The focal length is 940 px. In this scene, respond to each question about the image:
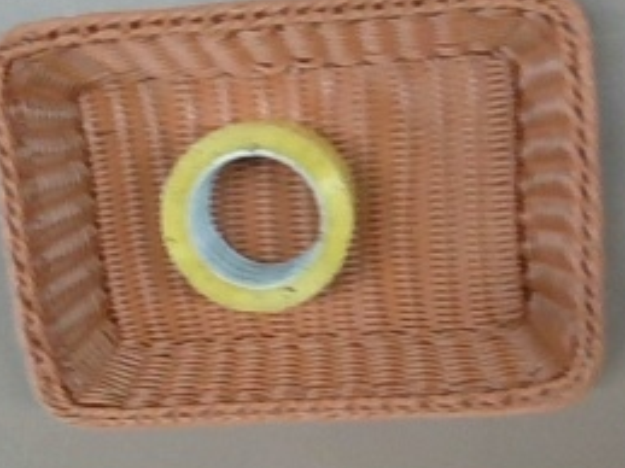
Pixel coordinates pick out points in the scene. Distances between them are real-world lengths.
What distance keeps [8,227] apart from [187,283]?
4.64 inches

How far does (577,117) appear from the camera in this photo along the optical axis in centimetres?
51.0

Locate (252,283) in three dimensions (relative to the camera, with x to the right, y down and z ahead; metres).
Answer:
(-0.036, 0.030, 0.570)

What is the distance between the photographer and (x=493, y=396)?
1.790ft

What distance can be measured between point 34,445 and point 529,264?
0.359 metres

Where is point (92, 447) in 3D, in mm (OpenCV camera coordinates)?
(-150, 147, 649)

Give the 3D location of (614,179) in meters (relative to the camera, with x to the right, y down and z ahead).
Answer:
(0.188, -0.034, 0.573)

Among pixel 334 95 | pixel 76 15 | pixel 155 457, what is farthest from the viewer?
pixel 155 457

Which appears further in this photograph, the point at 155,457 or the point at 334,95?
the point at 155,457

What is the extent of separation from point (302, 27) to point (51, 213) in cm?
19.4

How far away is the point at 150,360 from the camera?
2.031 feet

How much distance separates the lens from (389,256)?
0.596m

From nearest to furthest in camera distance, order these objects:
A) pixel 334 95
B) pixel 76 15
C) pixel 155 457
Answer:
pixel 76 15 → pixel 334 95 → pixel 155 457

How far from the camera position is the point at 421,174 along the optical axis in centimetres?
58.4

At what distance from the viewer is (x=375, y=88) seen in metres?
0.576

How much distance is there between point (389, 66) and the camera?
0.572 m

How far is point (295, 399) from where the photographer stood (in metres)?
0.568

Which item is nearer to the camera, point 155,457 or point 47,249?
point 47,249

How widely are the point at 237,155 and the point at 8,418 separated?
0.859 feet

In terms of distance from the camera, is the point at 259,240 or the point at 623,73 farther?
the point at 259,240

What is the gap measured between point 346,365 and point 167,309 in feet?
0.414

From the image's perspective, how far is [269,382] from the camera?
585mm

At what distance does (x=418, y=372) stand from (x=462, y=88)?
0.579 ft
